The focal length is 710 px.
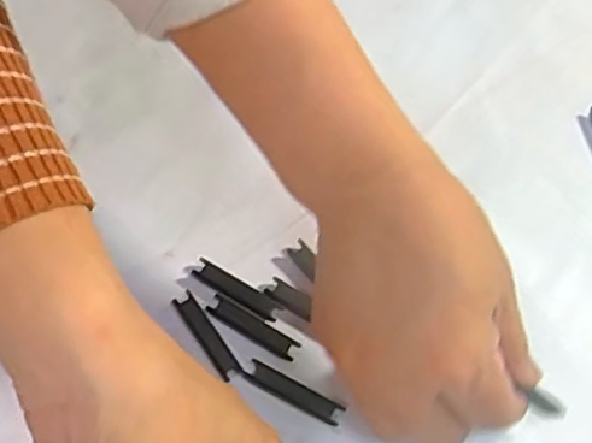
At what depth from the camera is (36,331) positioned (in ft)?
0.723

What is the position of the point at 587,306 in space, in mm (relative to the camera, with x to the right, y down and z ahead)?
(140, 41, 344)

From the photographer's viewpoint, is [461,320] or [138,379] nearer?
[138,379]

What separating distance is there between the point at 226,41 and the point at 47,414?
0.134 metres

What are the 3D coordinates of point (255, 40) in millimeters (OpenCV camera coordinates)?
(-14, -60, 236)

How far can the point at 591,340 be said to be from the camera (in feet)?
1.108

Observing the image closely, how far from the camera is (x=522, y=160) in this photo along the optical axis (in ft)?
1.236

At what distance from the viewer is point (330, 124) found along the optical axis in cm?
24.3

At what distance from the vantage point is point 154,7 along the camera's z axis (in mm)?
247

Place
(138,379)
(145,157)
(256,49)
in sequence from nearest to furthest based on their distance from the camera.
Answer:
1. (138,379)
2. (256,49)
3. (145,157)

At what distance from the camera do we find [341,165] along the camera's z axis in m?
0.248

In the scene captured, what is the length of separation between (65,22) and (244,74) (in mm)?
214

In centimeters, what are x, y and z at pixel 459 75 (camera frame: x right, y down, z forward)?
(9.3, -8.3, 40.5)

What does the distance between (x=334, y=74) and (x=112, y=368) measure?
0.391ft

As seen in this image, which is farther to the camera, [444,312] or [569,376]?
[569,376]

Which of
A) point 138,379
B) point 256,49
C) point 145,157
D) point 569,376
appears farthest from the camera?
point 145,157

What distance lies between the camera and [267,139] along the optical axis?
0.859 ft

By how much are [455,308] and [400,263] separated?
0.024 metres

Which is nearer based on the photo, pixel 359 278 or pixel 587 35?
pixel 359 278

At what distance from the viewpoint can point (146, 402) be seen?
0.699 feet

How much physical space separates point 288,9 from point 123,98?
0.188m

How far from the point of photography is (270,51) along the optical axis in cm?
23.7
